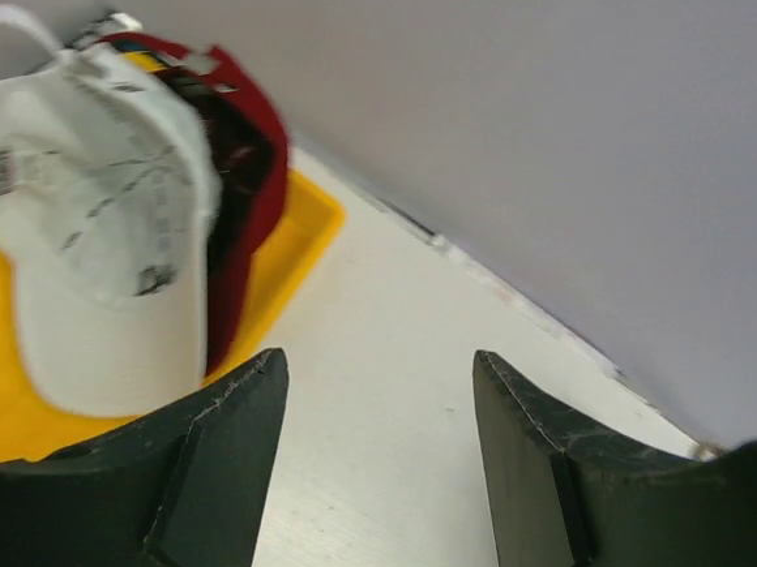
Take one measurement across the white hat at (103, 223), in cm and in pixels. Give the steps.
Physical size ≈ 27.9 cm
Edges: (103, 44), (103, 416)
Size in the image = 416 - 44 = 372 px
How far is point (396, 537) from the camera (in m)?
0.488
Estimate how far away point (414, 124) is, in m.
0.517
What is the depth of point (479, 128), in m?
0.489
